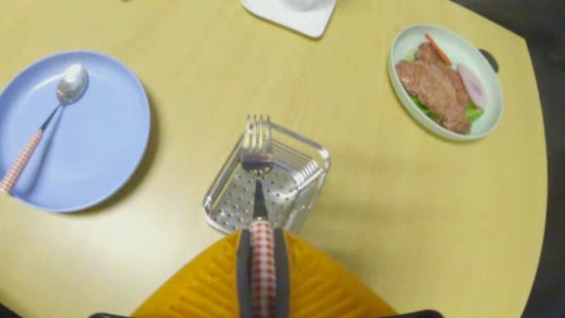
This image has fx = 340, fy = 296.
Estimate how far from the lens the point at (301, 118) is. Around 40.4 cm.
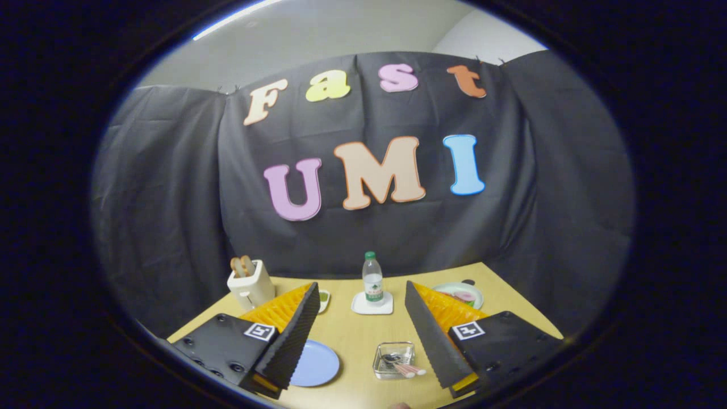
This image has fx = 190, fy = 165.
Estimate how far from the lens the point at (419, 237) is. Around 79.4 cm.
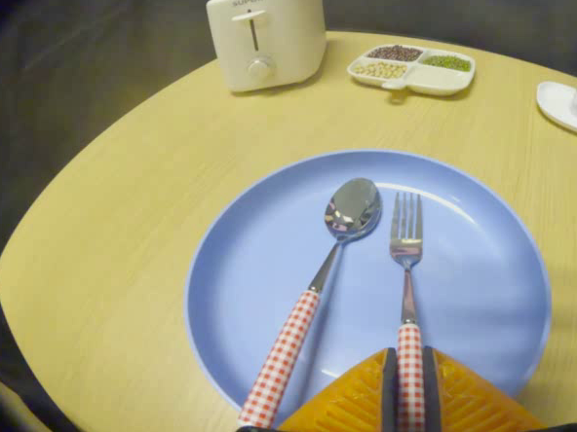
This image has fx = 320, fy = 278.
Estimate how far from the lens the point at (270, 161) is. Around 30.1 cm.
